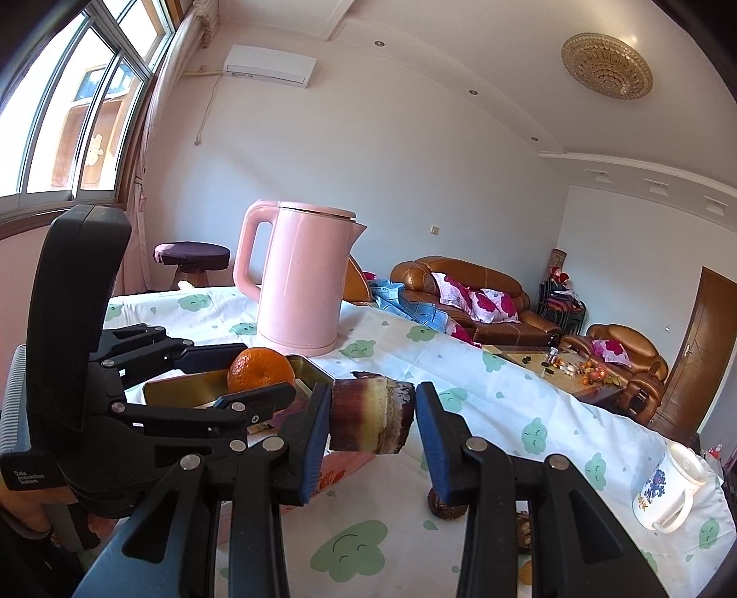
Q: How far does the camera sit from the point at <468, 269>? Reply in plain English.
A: 9.7 feet.
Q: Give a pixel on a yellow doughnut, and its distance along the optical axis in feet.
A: I'd need a view that shows the yellow doughnut, and this one doesn't.
